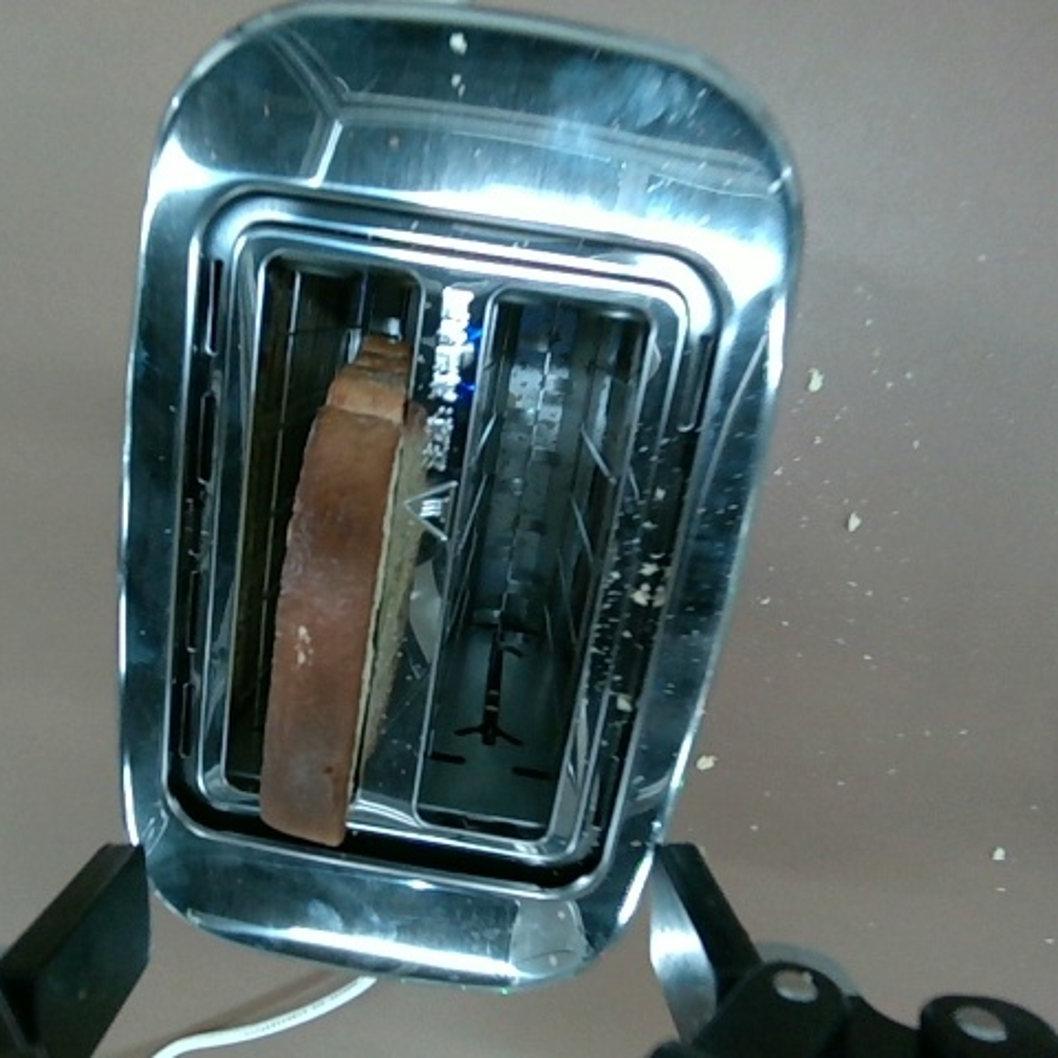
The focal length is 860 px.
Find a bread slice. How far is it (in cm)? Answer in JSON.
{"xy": [349, 560], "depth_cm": 16.5}
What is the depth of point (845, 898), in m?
0.427
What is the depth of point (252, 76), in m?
0.178
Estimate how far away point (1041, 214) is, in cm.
34.0
